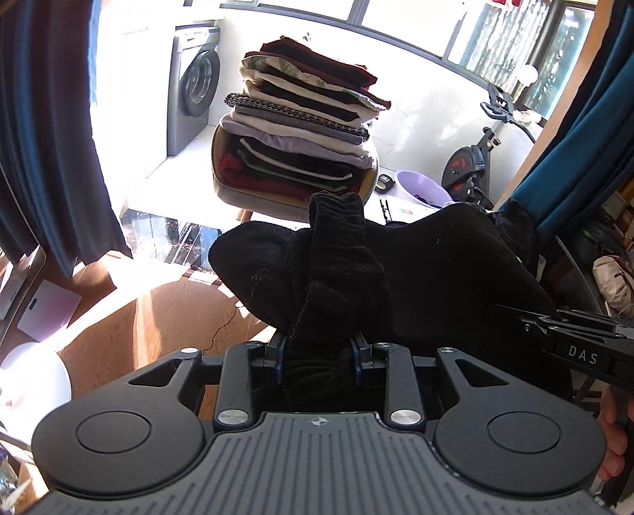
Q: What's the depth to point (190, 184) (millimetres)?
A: 1580 millimetres
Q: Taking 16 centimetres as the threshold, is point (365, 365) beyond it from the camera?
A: no
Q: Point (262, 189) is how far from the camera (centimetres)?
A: 92.1 centimetres
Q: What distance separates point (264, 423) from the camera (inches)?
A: 2.4 inches
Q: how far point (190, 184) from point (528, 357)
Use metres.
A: 1.754 metres
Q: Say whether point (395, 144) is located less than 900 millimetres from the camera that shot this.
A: no
